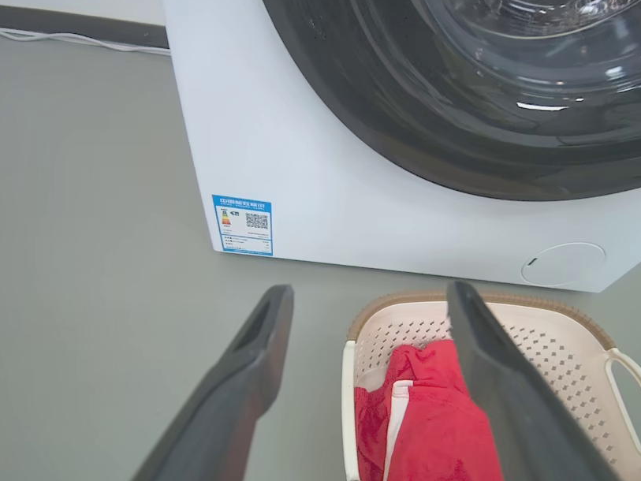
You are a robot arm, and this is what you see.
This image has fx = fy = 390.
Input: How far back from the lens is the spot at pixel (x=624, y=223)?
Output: 42.1 centimetres
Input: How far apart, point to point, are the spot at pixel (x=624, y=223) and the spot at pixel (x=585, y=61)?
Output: 23.8 centimetres
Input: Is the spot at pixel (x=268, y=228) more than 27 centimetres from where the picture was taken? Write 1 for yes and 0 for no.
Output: 1
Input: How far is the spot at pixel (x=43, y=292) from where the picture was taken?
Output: 52.9 centimetres
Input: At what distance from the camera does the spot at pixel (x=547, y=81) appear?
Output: 29.9 centimetres
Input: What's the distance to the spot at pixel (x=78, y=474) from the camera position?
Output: 40.3 centimetres
